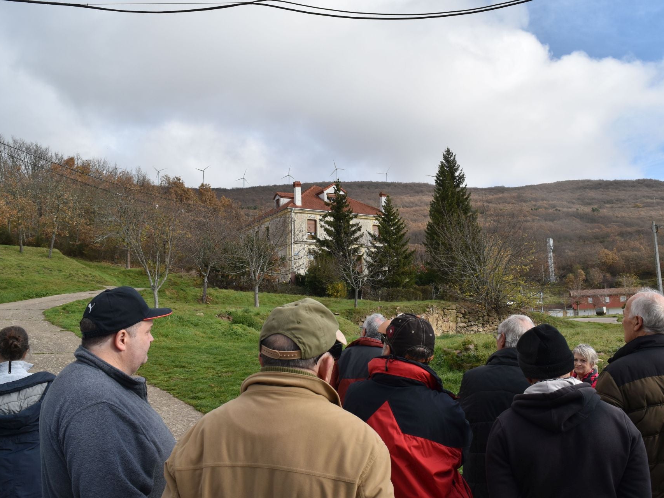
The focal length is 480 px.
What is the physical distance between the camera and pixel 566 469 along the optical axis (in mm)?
2167

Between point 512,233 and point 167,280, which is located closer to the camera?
point 512,233

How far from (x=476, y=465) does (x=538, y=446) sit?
110cm

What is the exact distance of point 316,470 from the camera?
153 cm

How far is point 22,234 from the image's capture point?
41451 mm

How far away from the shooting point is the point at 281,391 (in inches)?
66.1

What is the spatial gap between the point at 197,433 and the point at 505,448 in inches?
57.6

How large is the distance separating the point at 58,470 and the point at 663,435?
315cm

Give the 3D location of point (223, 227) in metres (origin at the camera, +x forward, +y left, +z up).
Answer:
(34.19, 7.61, 1.52)

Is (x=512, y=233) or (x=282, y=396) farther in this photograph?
(x=512, y=233)

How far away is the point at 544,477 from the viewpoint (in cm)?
218

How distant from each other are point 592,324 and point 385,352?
94.8ft

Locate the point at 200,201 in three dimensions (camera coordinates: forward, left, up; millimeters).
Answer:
(67025, 18184, 6520)

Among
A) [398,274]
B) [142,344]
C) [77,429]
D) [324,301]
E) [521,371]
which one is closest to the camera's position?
[77,429]

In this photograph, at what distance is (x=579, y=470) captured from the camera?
2.15 metres

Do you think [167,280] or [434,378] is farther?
[167,280]

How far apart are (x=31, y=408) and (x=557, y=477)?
3230mm

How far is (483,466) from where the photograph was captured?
10.3ft

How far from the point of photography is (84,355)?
2253 mm

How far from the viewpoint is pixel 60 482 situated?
2.10m

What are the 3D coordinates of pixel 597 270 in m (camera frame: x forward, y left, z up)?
(68.17, -38.14, -3.06)

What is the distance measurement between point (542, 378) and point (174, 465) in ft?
5.89

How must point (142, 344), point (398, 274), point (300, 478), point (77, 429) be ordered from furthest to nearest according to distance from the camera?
point (398, 274) > point (142, 344) > point (77, 429) > point (300, 478)
